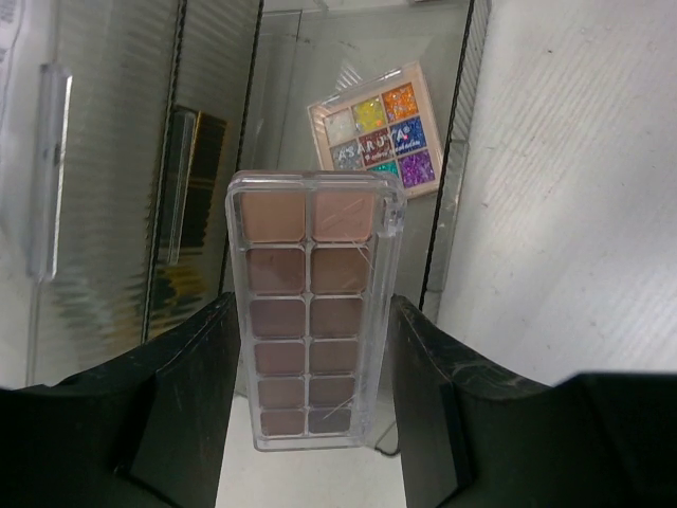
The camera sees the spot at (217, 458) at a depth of 114mm.
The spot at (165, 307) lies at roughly 208mm from the camera.
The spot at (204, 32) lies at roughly 187mm from the camera.
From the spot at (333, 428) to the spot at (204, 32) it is 190mm.
